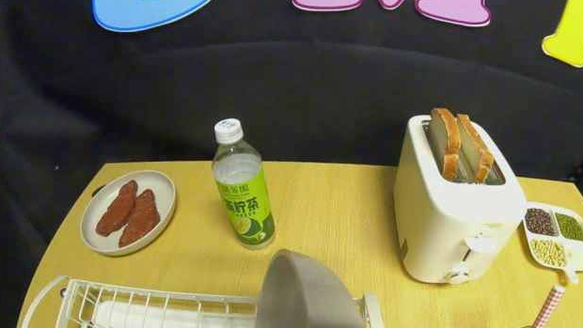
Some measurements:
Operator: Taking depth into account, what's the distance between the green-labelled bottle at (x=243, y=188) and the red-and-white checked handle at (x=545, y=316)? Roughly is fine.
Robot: 36 cm
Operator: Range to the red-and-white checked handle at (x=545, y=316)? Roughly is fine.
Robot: 17 cm
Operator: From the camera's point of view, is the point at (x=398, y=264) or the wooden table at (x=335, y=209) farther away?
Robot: The wooden table at (x=335, y=209)
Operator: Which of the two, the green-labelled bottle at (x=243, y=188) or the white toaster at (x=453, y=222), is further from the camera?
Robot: The green-labelled bottle
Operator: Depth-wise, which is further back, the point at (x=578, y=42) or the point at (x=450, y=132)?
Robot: The point at (x=578, y=42)
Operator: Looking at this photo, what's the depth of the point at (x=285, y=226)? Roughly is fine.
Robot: 46 cm
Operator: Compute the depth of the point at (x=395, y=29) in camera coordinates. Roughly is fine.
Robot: 48 cm
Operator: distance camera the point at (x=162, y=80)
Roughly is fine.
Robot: 56 cm
